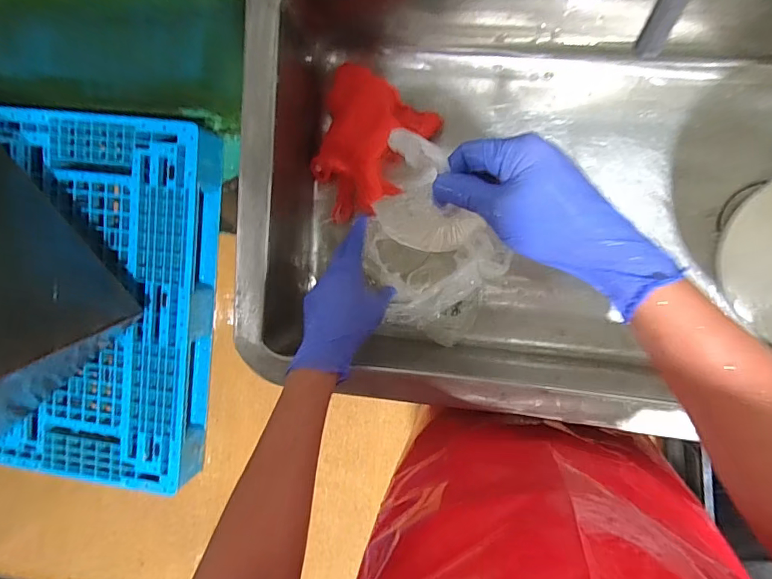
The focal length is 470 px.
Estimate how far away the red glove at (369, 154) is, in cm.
66.2
